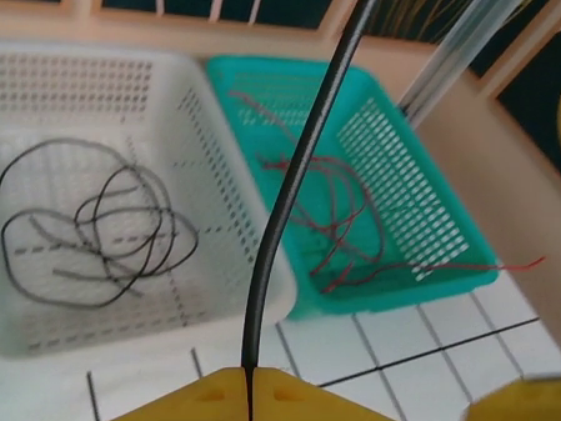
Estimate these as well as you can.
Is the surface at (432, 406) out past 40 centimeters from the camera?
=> yes
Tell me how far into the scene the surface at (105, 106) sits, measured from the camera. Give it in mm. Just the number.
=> 569
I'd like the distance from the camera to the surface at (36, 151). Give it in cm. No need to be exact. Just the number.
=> 53
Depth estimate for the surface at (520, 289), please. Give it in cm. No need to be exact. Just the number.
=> 80
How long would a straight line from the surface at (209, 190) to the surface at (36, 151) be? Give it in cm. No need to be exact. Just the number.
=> 20
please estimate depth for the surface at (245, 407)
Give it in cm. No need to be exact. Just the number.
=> 7
